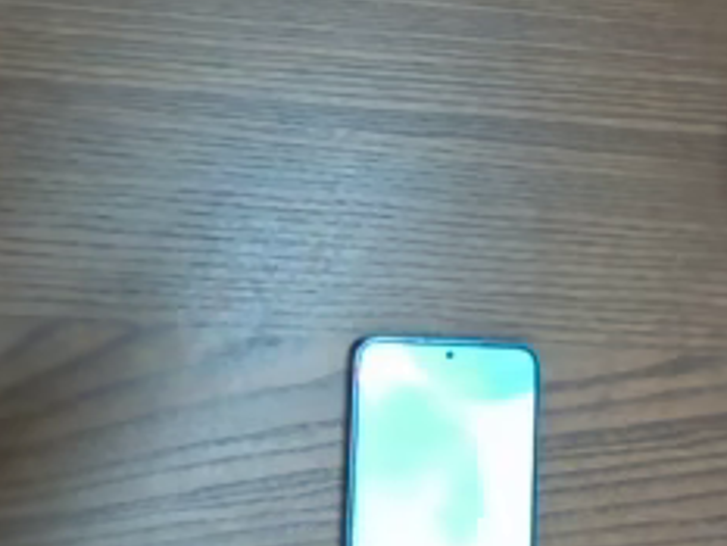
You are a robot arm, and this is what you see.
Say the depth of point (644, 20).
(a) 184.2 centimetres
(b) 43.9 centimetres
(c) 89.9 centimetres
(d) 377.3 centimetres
(b) 43.9 centimetres
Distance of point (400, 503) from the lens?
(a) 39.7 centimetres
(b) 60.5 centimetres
(a) 39.7 centimetres
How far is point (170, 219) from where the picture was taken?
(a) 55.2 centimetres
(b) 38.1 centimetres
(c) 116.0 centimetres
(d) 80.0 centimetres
(b) 38.1 centimetres
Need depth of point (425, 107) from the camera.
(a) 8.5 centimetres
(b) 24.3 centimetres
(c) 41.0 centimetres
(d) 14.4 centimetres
(c) 41.0 centimetres
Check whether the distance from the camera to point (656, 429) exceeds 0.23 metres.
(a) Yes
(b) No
(a) Yes
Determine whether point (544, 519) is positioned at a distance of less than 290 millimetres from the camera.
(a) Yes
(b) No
(b) No
